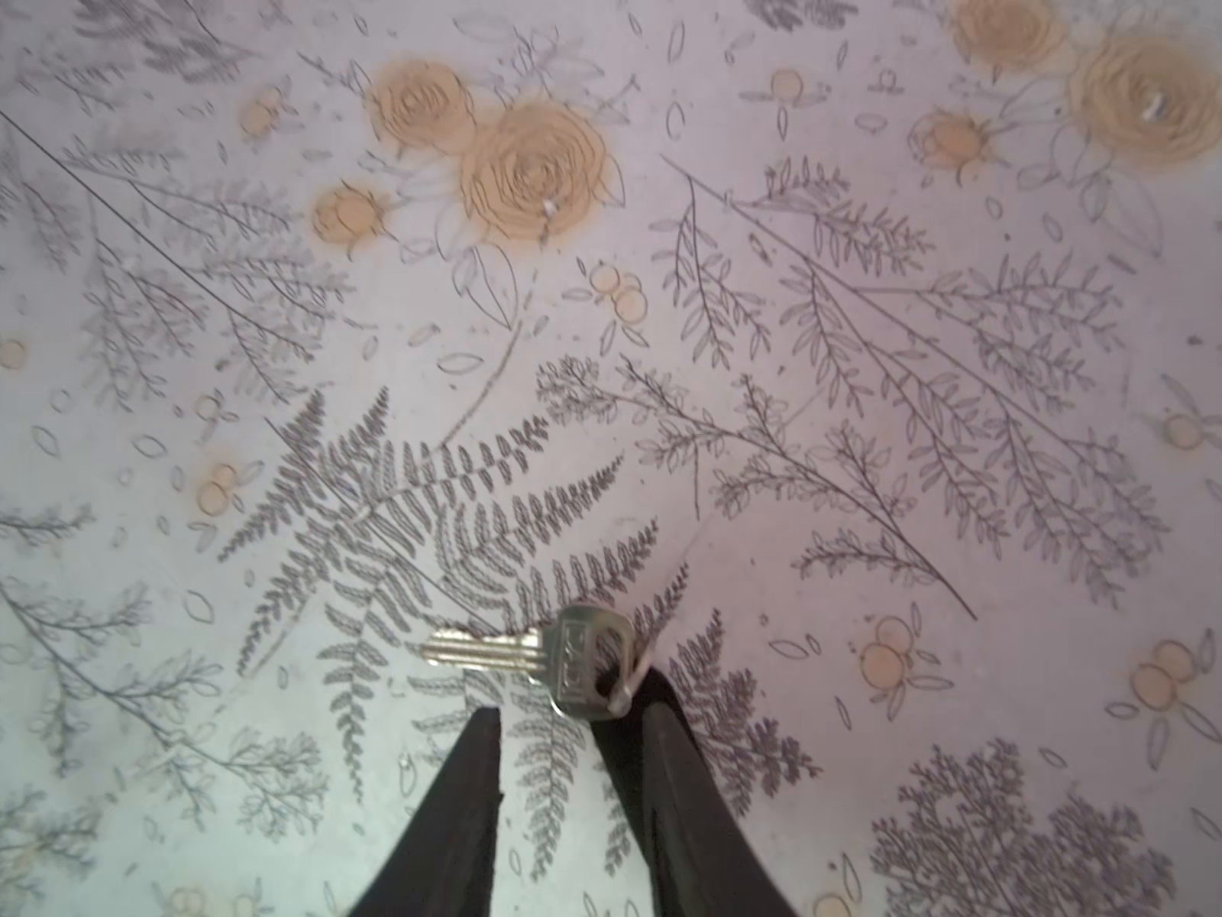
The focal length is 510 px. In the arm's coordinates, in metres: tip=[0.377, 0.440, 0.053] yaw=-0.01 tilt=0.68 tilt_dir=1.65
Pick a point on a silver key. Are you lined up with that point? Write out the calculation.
Silver key: pixel (552, 654)
Going straight down, the gripper lands at: (574, 698)
Gap right in the picture ≈ -0.006 m
Gap up in the picture ≈ 0.009 m
Picture right, in the arm's axes = (cos(yaw), sin(yaw)) = (cos(-0.01), sin(-0.01)) = (1.000, -0.010)
Picture up, in the arm's axes = (-sin(yaw), cos(yaw)) = (0.010, 1.000)
Move = gap right · picture right + gap up · picture up = -0.006 · (1.000, -0.010) + 0.009 · (0.010, 1.000) = (-0.006, 0.009) m
Target = tip + move = (0.377, 0.440) + (-0.006, 0.009) = (0.371, 0.449) m
Distance to move = √((-0.006)² + 0.009²) = 0.011 m
Lined up (within 0.02 m)? 0.011 < 0.02, so yes
